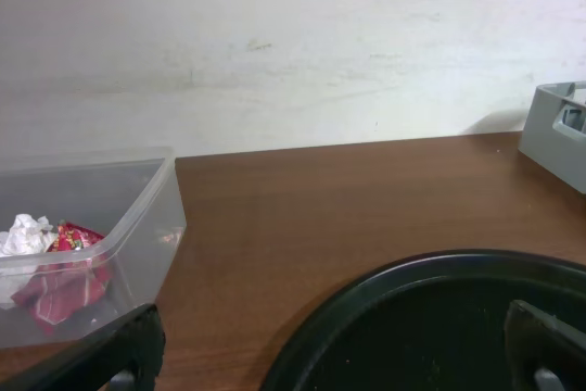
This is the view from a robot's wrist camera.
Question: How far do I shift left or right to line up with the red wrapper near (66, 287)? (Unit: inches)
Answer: 7.5 inches to the left.

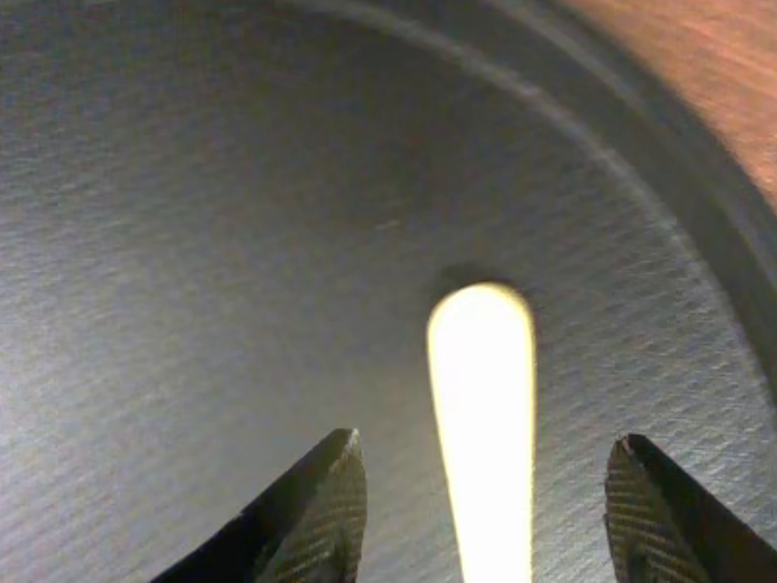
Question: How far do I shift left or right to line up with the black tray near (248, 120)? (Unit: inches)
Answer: 2.4 inches to the left.

